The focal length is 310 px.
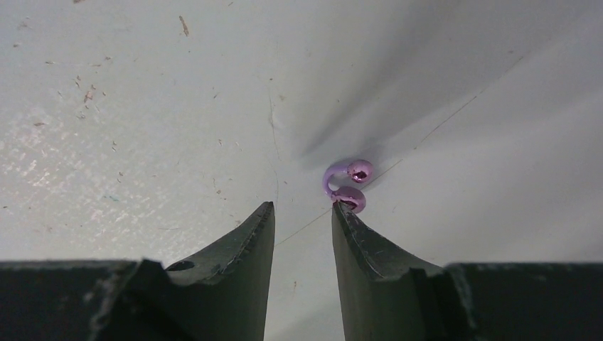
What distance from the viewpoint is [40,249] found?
0.182 m

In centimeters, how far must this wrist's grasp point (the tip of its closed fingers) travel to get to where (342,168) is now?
3.4

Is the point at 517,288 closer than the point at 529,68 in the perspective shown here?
Yes

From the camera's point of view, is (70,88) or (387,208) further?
(387,208)

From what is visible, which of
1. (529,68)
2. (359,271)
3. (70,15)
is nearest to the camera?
(359,271)

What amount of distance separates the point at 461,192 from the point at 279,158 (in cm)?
11.4

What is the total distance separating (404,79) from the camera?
0.467 ft

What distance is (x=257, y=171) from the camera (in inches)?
6.46

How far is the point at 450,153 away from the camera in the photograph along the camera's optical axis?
0.553 feet

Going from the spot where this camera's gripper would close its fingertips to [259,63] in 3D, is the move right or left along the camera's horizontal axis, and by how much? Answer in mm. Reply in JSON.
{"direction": "left", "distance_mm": 19}

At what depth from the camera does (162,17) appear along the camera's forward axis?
4.70 inches

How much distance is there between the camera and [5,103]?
0.133 metres

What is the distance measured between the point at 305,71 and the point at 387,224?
0.367 feet

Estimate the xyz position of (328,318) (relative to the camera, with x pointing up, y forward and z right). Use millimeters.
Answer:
(-121, 251, 20)

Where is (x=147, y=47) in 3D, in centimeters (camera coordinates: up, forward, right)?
(5.1, 12.5, -6.4)

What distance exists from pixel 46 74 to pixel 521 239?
0.292m

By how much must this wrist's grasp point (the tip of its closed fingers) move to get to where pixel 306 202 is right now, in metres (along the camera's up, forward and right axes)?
(-0.001, 0.030, 0.002)

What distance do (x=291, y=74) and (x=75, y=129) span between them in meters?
0.105

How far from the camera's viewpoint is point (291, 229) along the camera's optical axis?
19.0 cm

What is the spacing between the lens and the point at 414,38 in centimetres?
13.2

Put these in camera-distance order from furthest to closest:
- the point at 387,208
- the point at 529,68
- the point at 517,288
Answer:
the point at 387,208, the point at 529,68, the point at 517,288

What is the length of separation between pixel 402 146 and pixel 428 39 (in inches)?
2.13

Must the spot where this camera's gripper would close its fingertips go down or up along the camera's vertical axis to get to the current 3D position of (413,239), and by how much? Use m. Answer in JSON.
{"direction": "down", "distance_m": 0.029}

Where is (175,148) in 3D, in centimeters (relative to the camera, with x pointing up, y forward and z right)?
(1.1, 15.2, -6.4)

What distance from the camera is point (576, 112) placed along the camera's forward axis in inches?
6.33

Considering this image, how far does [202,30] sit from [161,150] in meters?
0.063
